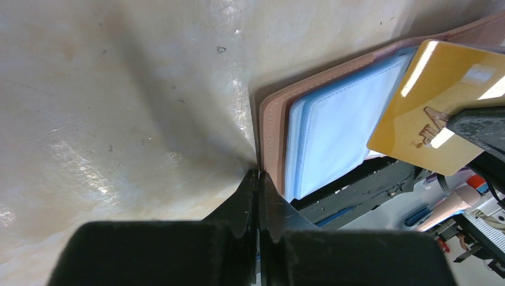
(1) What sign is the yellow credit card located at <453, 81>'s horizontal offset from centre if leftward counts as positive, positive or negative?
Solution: Negative.
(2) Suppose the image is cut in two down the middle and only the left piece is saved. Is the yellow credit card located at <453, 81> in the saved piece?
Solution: No.
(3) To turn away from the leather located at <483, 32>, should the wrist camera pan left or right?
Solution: Left.
